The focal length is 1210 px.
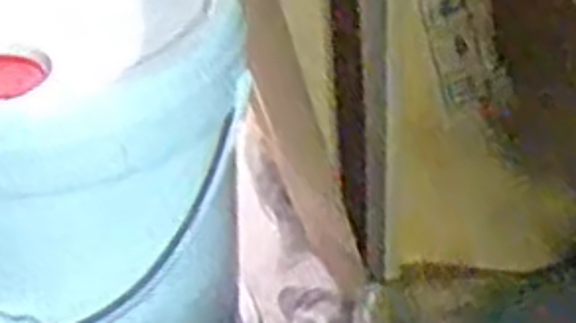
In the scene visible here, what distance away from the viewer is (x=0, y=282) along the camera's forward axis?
0.851m

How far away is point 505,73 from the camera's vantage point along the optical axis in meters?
0.974

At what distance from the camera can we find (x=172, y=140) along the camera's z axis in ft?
2.717

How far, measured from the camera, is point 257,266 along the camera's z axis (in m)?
1.301

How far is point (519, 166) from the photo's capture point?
1.038 m

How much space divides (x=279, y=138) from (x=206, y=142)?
1.273 feet

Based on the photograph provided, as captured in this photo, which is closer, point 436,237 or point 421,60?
point 421,60

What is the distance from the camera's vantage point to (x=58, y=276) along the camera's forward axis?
84.6 cm

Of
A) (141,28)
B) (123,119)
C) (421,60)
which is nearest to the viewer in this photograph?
(123,119)

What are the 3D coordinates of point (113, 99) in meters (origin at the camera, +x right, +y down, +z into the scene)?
(-0.119, -0.042, 0.828)

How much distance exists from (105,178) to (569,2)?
381 mm

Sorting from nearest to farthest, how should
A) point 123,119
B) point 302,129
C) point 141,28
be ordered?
point 123,119
point 141,28
point 302,129

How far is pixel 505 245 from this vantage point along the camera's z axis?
108.2cm

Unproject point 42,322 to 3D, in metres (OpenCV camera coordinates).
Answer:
(-0.174, 0.114, 0.858)

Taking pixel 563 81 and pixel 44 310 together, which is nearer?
pixel 44 310

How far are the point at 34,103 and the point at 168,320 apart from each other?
0.227 metres

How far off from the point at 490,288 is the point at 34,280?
1.159ft

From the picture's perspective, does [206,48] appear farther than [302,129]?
No

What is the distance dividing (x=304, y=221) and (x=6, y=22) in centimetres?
39.2

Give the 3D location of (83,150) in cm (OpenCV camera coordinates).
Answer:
(-13.5, -0.7, 80.4)

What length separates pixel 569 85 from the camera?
0.989 meters

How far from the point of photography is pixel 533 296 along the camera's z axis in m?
0.943

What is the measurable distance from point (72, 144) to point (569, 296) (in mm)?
405
